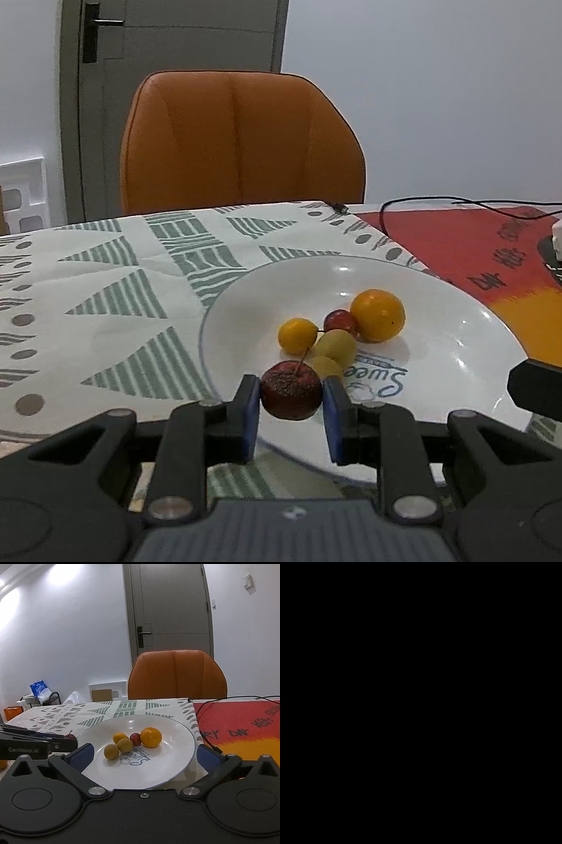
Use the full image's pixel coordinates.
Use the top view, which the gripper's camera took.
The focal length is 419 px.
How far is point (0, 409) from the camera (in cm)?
18.9
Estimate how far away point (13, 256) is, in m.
0.344
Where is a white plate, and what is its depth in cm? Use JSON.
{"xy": [453, 354], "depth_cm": 27.5}
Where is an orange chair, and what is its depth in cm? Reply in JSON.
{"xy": [240, 141], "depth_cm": 73.1}
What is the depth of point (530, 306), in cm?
38.3
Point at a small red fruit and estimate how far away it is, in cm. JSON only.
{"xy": [341, 323], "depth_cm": 27.3}
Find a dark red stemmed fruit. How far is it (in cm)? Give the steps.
Pixel: (291, 389)
Opposite edges: (291, 359), (291, 420)
Span in the image = 420 - 359 = 61 px
Real span ≈ 2.1 cm
Distance from the camera = focal length · real span / span in the image = 419 · 2.1 / 61 = 14.4 cm
